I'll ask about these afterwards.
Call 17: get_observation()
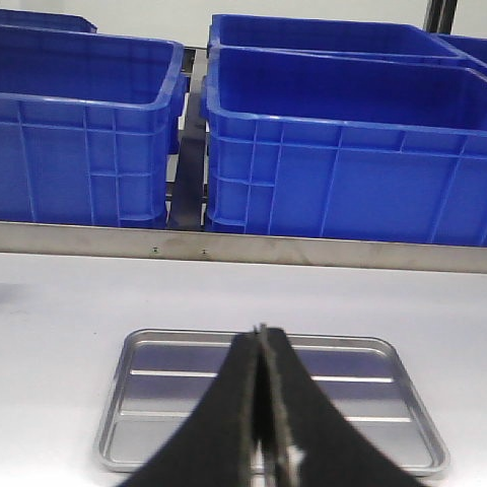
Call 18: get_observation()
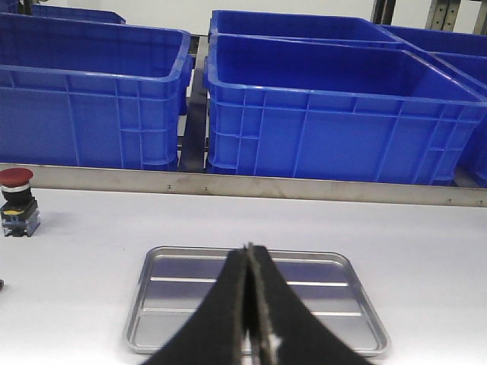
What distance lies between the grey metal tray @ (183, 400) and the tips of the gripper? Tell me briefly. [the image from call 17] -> The Euclidean distance from the gripper fingertips to the grey metal tray @ (183, 400) is 0.282 metres.
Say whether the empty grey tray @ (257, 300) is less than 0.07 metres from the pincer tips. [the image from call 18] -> yes
